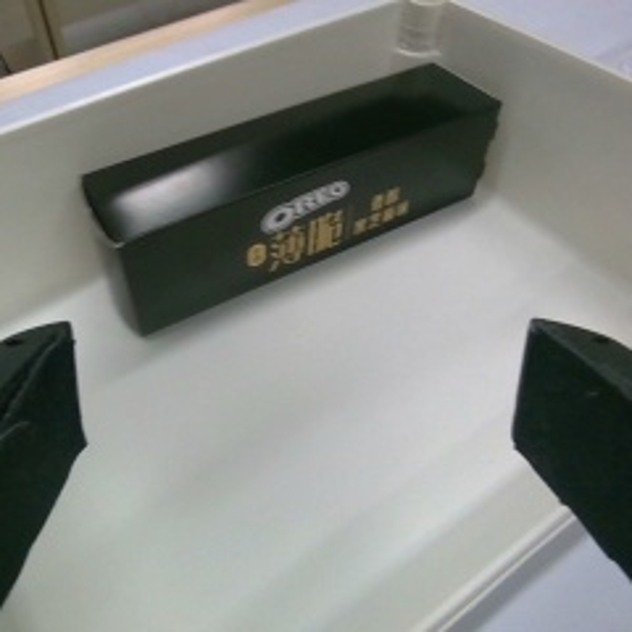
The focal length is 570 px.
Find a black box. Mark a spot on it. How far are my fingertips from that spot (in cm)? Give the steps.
Where the fingertips would meet: at (291, 354), depth ≈ 11.4 cm
Black box: at (240, 204), depth ≈ 22.4 cm
Forward = object depth − fingertip depth = 22.4 − 11.4 = 11.0 cm
Right of the fingertips ≈ -1.0 cm
Down from the fingertips ≈ -5.1 cm
Distance = √(forward² + right² + down²) = √(11.0² + (-1.0)² + (-5.1)²) = 12.2 cm
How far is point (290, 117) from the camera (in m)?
0.258
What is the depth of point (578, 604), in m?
0.178
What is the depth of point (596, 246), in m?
0.257
